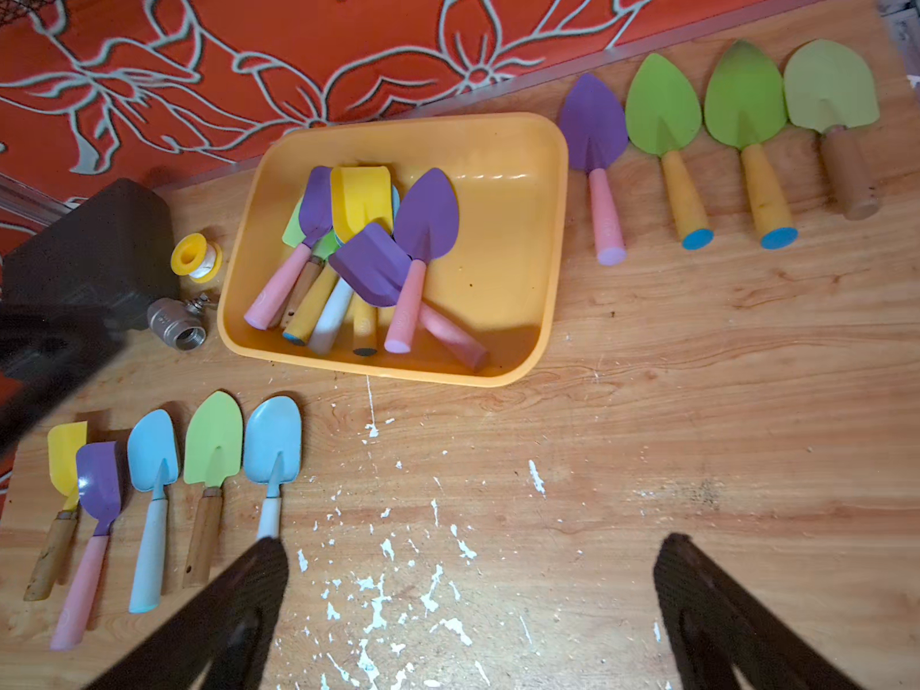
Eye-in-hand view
> Relative to the gripper's current aim, how far over and up or down is the purple shovel at pixel 593,116 in inches? Answer in JSON. Count right and down as positive.
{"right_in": 5, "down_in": -4}
> How far is it from the fingertips to the pale blue shovel at pixel 274,427 in inches? Answer in JSON.
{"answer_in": 16}
> How far must you still advance to be level with the purple shovel at pixel 593,116 in inches? Answer in JSON.
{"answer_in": 16}
